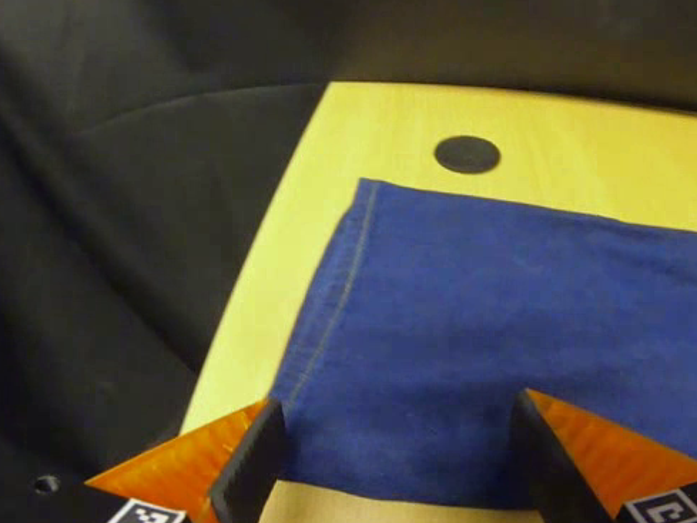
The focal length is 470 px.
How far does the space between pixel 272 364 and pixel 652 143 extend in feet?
1.192

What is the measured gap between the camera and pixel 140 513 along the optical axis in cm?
7.1

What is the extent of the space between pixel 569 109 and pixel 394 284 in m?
0.281

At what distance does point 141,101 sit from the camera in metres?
0.433

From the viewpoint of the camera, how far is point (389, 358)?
0.208 m

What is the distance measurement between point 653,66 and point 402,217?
0.313 meters

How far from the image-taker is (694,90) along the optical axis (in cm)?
32.8

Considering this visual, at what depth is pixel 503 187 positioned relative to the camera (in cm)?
29.4

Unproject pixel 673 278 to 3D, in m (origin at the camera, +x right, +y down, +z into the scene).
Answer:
(0.190, 0.016, 0.219)

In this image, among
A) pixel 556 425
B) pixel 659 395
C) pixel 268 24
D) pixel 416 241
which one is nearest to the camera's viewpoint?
pixel 556 425

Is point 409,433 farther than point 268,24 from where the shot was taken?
No

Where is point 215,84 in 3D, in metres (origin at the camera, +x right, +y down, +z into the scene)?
(-0.142, -0.205, 0.428)

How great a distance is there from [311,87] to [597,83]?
0.950ft

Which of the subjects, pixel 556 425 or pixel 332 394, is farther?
pixel 332 394

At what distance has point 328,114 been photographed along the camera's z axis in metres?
0.382

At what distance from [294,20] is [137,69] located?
17.7 centimetres

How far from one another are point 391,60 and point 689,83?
0.305 m

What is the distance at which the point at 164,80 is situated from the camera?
1.370 ft

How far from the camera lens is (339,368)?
205 millimetres

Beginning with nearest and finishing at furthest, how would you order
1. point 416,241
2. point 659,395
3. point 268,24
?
1. point 659,395
2. point 416,241
3. point 268,24

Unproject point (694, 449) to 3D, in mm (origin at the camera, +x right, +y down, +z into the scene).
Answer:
(154, 104, 147)

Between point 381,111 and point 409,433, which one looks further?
point 381,111

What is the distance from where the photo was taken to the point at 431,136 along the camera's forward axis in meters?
0.344
